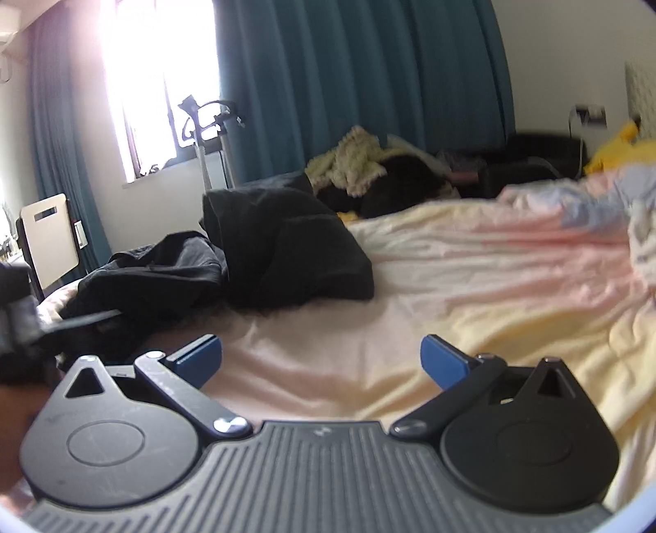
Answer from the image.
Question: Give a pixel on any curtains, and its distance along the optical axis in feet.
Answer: [361, 74], 4.4 feet

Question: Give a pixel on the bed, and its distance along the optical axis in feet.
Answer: [512, 254], 1.2 feet

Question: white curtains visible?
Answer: no

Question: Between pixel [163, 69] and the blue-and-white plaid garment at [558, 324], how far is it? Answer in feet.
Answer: not in this picture

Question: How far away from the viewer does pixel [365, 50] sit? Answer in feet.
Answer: 4.2

